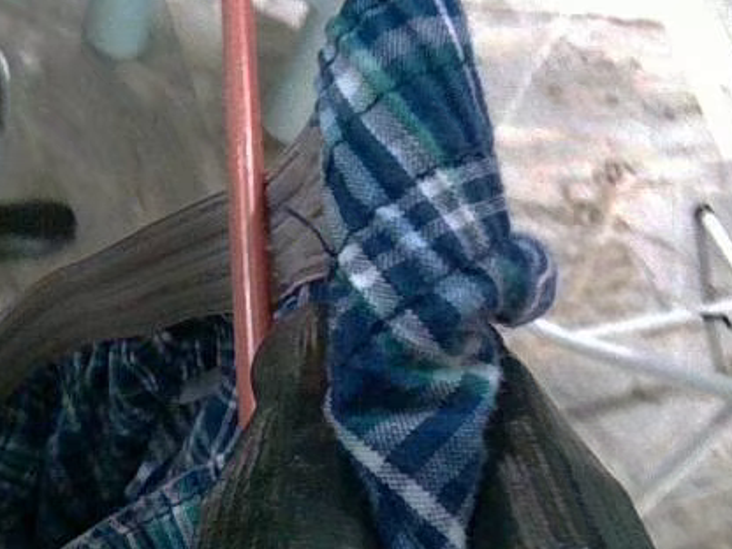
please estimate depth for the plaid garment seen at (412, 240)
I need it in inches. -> 2.6 inches.
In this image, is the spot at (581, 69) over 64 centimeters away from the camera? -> Yes.
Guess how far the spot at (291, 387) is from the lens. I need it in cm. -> 6.8 centimeters.
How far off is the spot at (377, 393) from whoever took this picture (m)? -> 0.063 meters.
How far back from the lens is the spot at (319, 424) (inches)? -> 2.5 inches.
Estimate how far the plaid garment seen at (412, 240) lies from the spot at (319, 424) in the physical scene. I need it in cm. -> 1.9 centimeters.
